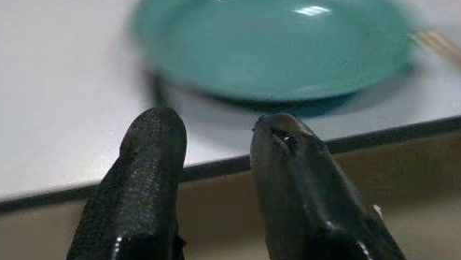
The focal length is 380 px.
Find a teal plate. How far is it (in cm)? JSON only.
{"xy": [276, 35], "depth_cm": 34.0}
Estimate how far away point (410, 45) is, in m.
0.281
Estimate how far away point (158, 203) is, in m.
0.063
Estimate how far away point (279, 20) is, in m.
0.357
